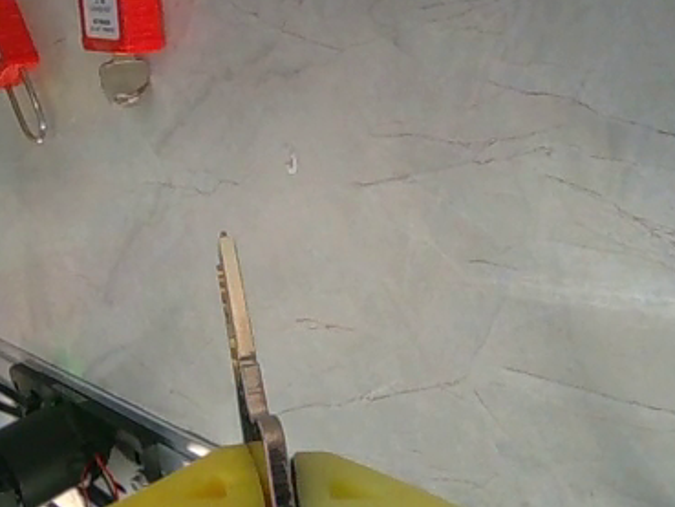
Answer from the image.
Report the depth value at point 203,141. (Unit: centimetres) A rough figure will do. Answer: 32 centimetres.
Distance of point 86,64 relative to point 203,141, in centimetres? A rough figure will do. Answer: 10 centimetres.
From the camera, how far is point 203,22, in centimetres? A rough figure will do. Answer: 30 centimetres.
